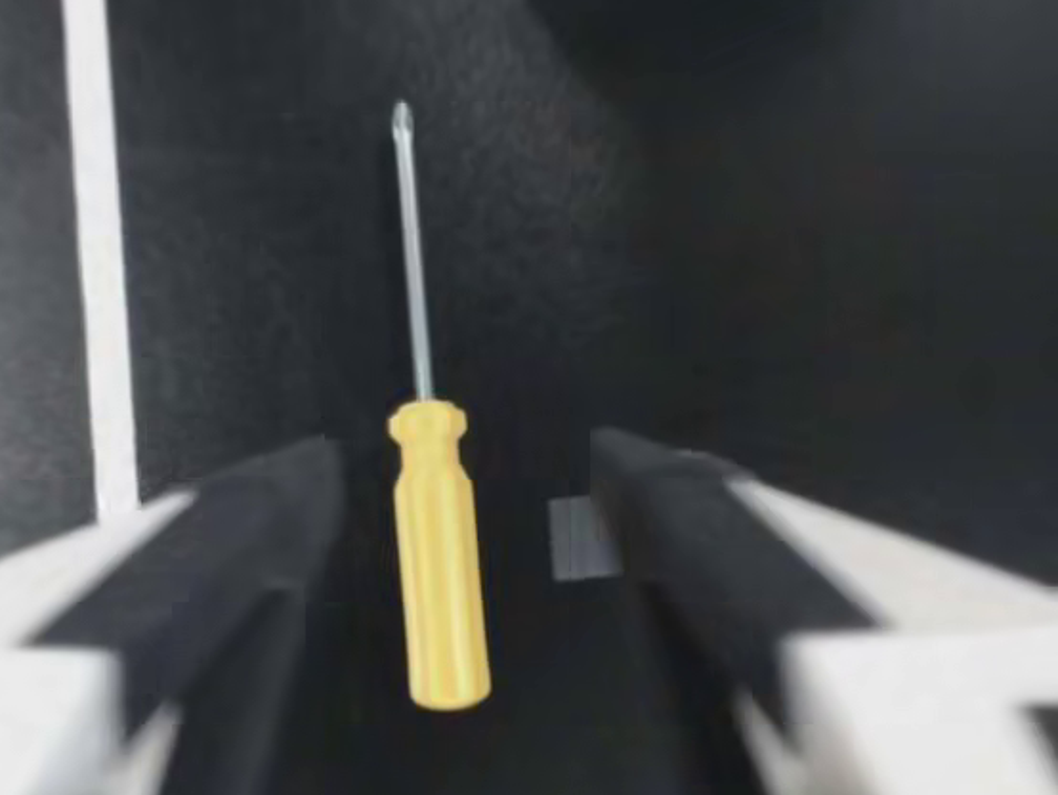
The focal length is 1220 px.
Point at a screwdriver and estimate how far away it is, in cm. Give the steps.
Position in the image: (430, 421)
Opposite edges: (399, 102), (451, 709)
Size in pixels = sqrt((451 - 399)^2 + (709 - 102)^2) = 609 px
Physical size: about 14.1 cm
Depth = focal length * physical size / size in pixels = 1220 * 14.1 / 609 = 28.2 cm
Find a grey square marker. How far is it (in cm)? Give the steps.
Position in the image: (579, 537)
Opposite edges: (577, 495), (586, 579)
Size in pixels = sqrt((586 - 577)^2 + (579 - 495)^2) = 84 px
Physical size: about 2.0 cm
Depth = focal length * physical size / size in pixels = 1220 * 2.0 / 84 = 29.0 cm
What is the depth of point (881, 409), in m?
0.291
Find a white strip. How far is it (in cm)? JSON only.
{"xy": [94, 241], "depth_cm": 28.0}
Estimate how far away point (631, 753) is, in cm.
28.0
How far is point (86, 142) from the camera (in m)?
0.281
